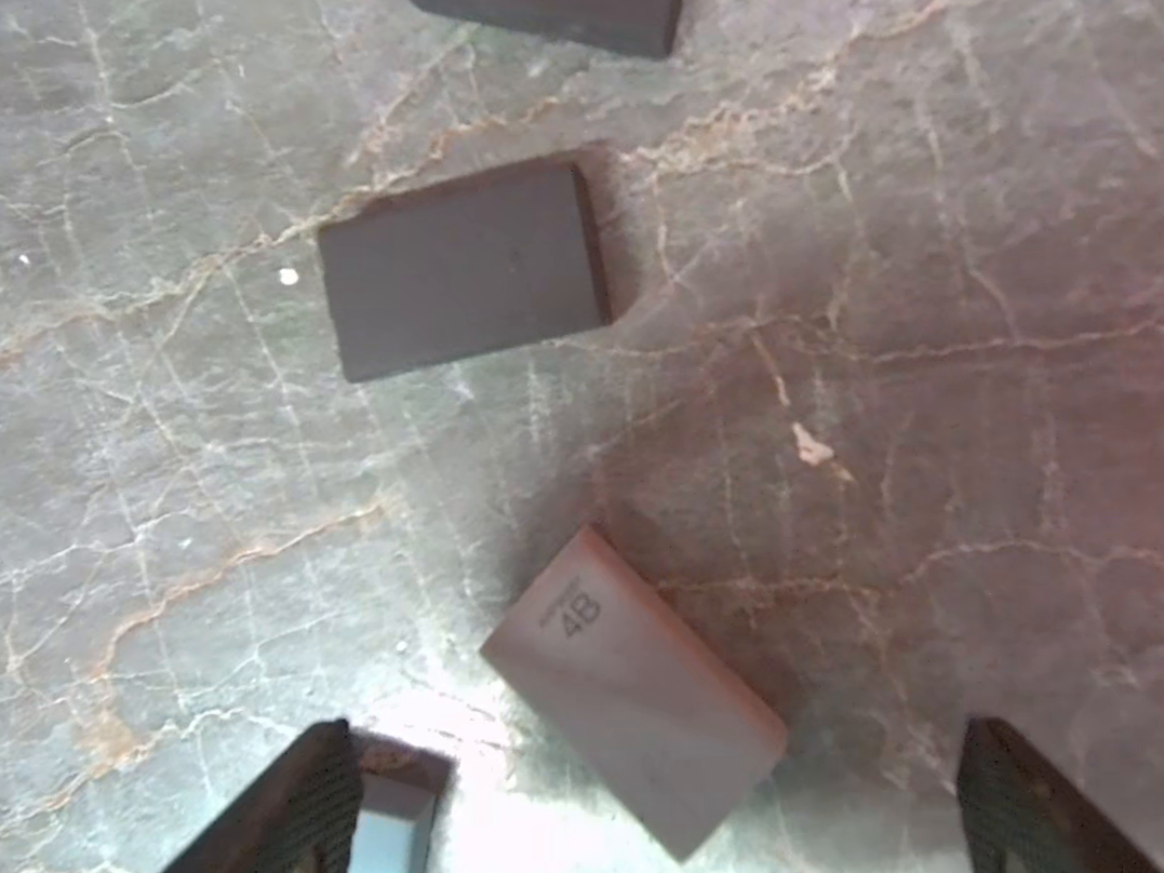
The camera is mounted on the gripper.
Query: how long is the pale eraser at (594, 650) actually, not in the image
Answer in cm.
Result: 4.4 cm
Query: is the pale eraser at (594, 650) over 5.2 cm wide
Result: no
